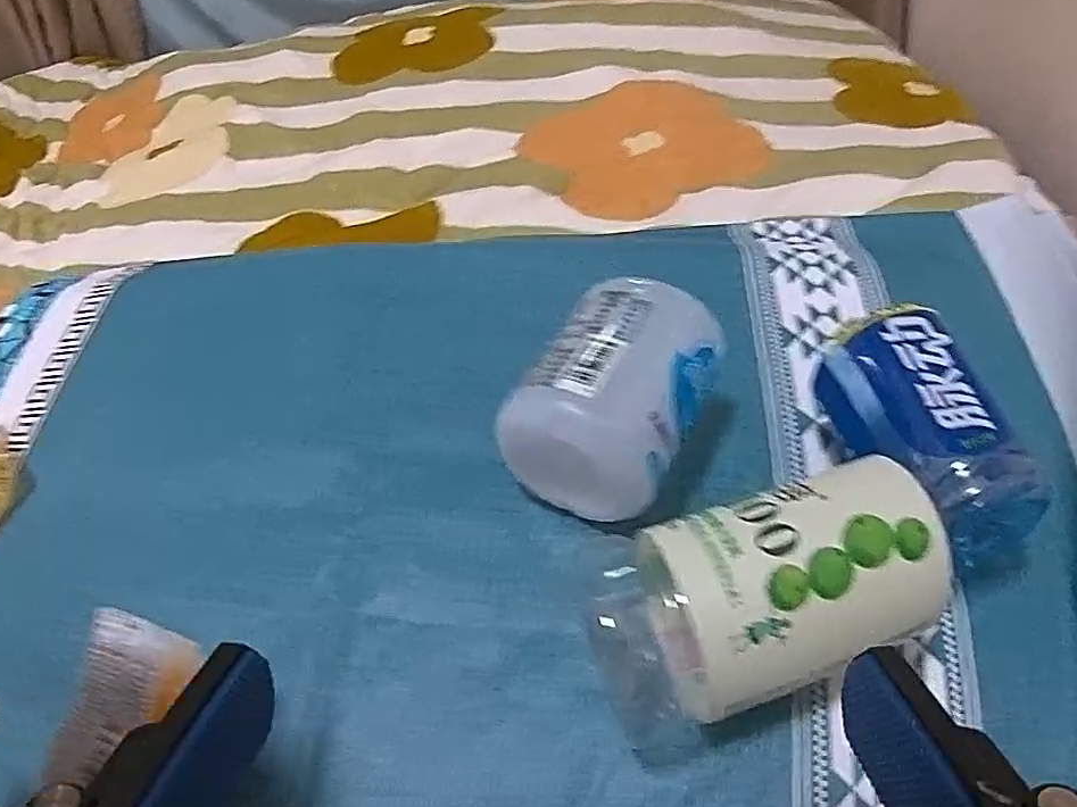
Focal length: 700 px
In image coordinates where y increases downward, which object has the smaller y value: the white-and-green label @ [777, 604] or the blue cup @ [936, 422]?
A) the blue cup
B) the white-and-green label
A

If y increases upward from the bottom of the image, is the y of the white cup @ [606, 410] minus the y of the white-and-green label @ [777, 604] positive or negative?
A) negative
B) positive
B

Would turning the camera to the left make the blue cup @ [936, 422] drift toward the edge of the frame?
A) no
B) yes
B

If the blue cup @ [936, 422] and the white cup @ [606, 410] were packed in a box in reverse order from how the photo shows them, which side would the blue cup @ [936, 422] be on, left or right?
A) right
B) left
B

Should a gripper that must stay clear of the white cup @ [606, 410] avoid moving right from the white-and-green label @ [777, 604], as seen by the camera?
A) no
B) yes
A

